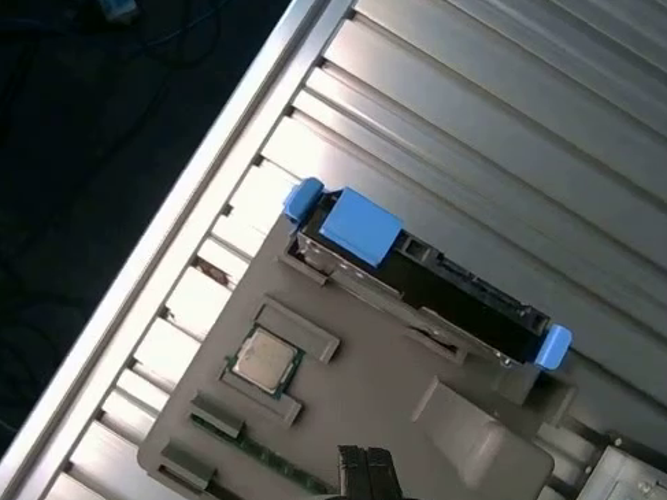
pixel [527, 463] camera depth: 21.5 cm
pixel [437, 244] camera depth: 36.7 cm
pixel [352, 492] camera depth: 12.3 cm
